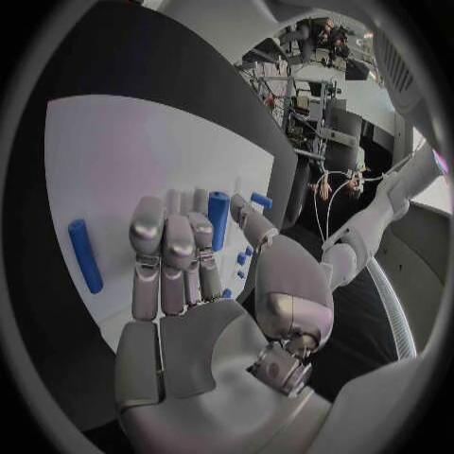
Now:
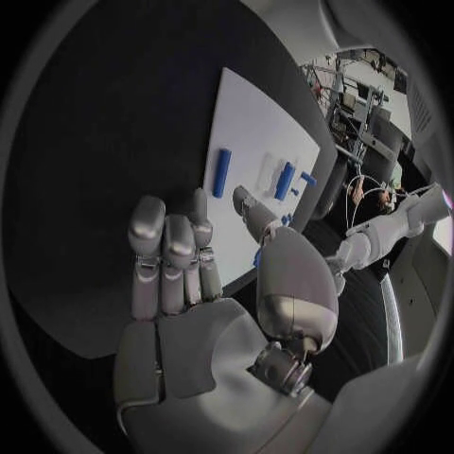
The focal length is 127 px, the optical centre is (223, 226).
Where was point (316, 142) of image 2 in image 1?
[269, 152]
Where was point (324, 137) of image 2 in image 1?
[278, 142]
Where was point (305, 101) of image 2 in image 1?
[236, 94]
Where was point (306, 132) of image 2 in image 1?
[248, 140]
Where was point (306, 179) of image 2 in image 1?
[259, 202]
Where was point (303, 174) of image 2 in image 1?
[254, 197]
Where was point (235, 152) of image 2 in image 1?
[102, 218]
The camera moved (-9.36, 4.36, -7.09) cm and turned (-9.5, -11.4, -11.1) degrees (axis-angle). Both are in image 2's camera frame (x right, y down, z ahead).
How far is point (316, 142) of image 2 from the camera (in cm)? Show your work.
Match in image 1: (269, 152)
Lens distortion: too large to triangulate
Estimated depth ≈ 27.5 cm
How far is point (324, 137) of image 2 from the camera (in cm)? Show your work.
Match in image 1: (278, 142)
Lens distortion: too large to triangulate
Estimated depth ≈ 29.7 cm
